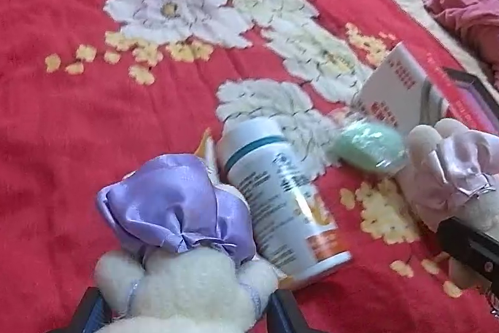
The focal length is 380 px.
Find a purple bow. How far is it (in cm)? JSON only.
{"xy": [167, 206], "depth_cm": 11.3}
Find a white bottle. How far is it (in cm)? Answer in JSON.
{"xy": [296, 233], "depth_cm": 21.0}
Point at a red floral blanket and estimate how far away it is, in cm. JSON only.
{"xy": [20, 59], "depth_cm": 27.9}
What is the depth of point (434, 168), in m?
0.171
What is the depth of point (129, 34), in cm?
33.4
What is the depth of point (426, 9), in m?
0.698
